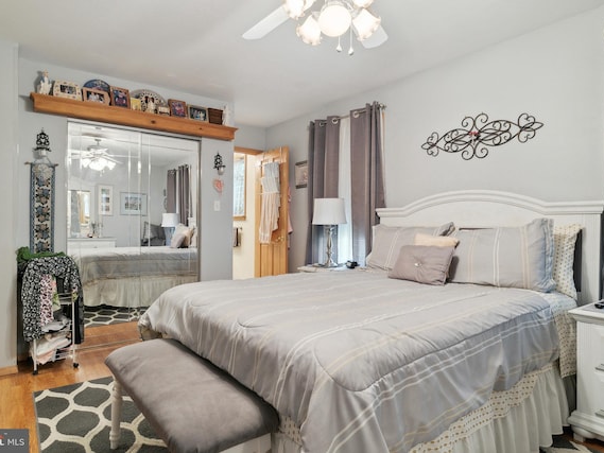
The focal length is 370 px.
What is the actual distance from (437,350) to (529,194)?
6.31 feet

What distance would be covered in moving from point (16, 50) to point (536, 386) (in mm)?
4135

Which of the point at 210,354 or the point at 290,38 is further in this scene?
the point at 290,38

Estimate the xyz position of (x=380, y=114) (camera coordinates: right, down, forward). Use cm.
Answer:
(79, -113, 371)

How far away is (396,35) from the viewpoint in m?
2.71

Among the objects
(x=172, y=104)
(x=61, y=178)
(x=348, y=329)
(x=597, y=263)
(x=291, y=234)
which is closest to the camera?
(x=348, y=329)

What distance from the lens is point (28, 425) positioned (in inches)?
78.8

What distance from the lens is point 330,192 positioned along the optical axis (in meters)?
4.19

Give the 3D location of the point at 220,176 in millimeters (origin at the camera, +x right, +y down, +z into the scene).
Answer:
(-929, -565, 4143)

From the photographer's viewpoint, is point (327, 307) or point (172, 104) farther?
point (172, 104)

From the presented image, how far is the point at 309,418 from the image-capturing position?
40.5 inches

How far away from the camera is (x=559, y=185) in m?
2.55

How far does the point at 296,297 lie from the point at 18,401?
1.96 meters

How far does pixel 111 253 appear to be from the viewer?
11.5ft

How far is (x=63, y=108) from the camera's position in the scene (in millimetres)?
3125

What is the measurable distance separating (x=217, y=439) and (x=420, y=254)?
1828 millimetres

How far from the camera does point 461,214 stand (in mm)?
2986

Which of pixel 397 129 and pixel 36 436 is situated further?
pixel 397 129

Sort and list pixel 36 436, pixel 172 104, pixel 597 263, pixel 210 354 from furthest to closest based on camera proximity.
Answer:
pixel 172 104 > pixel 597 263 > pixel 36 436 > pixel 210 354

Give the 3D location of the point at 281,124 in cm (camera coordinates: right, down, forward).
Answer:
(-28, -142, 511)

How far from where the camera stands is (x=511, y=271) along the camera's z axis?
2247mm

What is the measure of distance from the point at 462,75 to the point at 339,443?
10.0 feet

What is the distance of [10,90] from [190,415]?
2959 mm
